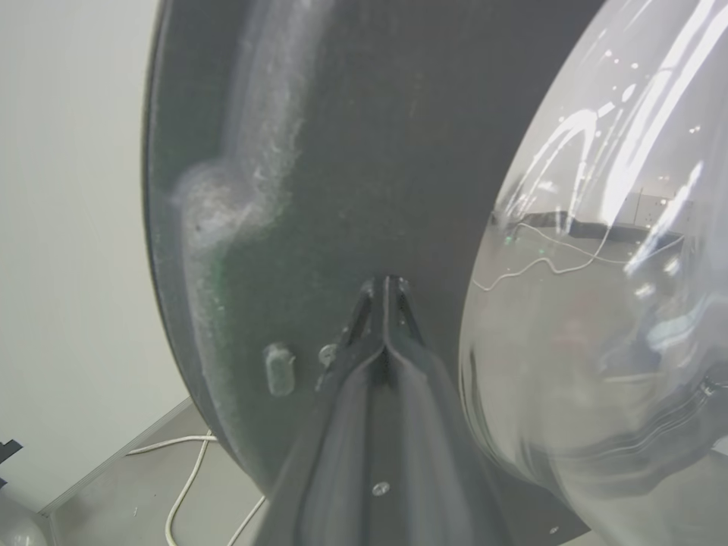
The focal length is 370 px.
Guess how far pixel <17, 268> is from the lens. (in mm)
547 mm.
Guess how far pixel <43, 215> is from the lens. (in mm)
545 mm.
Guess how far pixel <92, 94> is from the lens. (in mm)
524 mm.
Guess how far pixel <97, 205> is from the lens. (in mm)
585 mm.
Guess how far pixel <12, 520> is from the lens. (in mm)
614 mm.
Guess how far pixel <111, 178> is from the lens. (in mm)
584 mm.
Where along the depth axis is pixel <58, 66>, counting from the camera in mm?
487 mm.
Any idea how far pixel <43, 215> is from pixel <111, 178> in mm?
100 mm.
